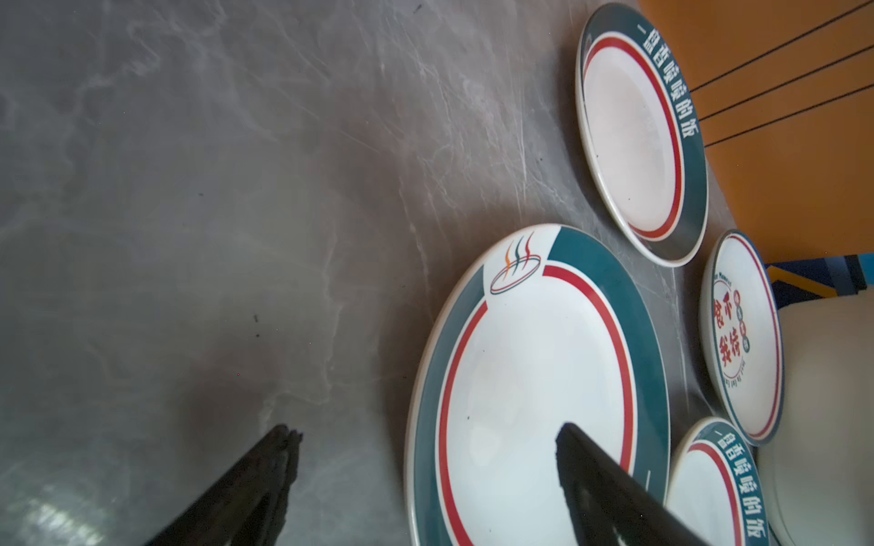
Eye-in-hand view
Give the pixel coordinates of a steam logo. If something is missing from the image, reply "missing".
[517, 273]

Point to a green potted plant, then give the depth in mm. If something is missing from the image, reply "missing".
missing

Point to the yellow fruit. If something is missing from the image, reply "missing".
missing

